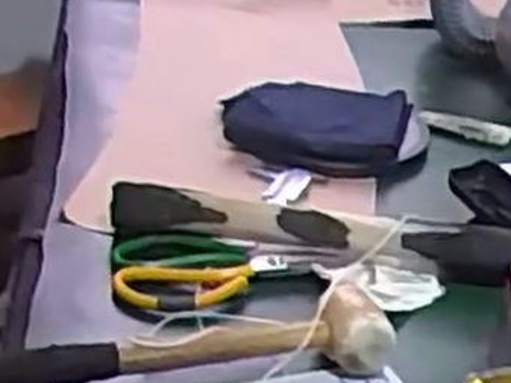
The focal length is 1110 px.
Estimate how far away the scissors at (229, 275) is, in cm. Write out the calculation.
Opposite edges: (109, 255), (335, 255)
True size across the line of sight ≈ 16.9 cm
Size in pixels = 335 - 109 = 226 px
Distance = focal length * true size / size in pixels = 1110 * 16.9 / 226 = 83.0 cm
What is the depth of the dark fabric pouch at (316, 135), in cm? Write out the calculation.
Opposite edges: (221, 121), (406, 136)
True size across the line of sight ≈ 18.5 cm
Size in pixels = sqrt((406 - 221)^2 + (136 - 121)^2) = 186 px
Distance = focal length * true size / size in pixels = 1110 * 18.5 / 186 = 110.4 cm
